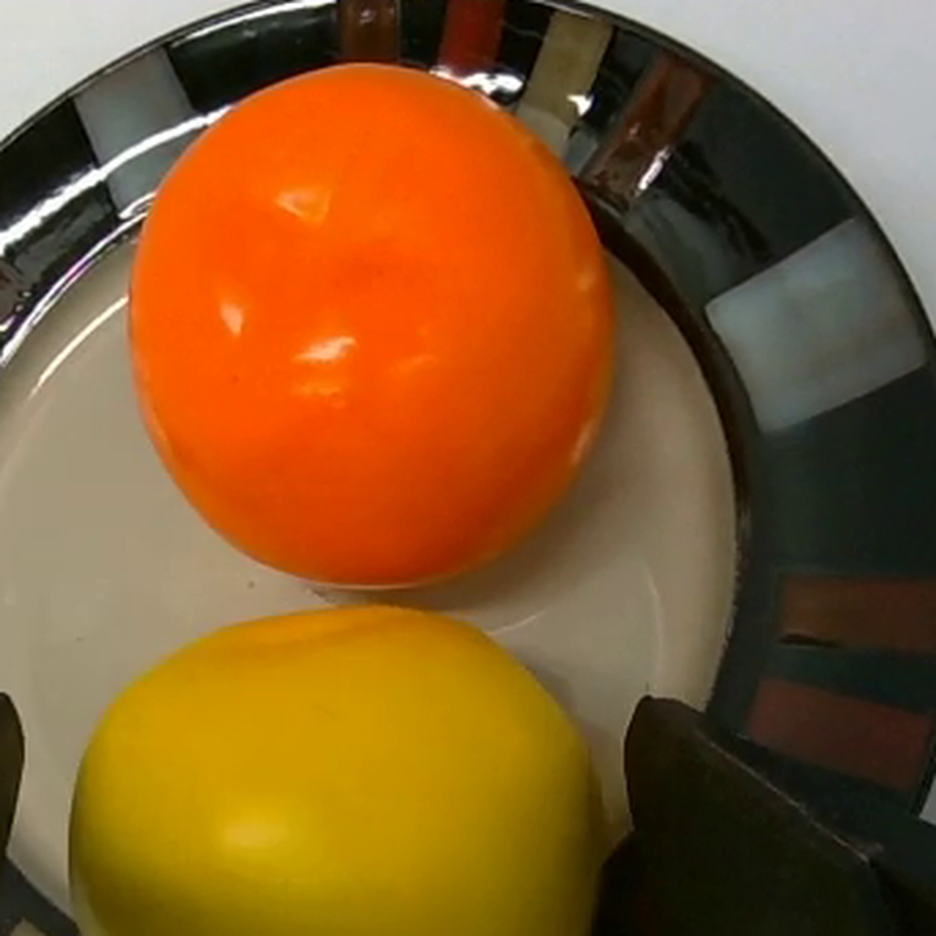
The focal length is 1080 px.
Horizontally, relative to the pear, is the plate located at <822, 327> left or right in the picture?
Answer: Right
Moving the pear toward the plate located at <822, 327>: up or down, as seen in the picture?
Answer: Up
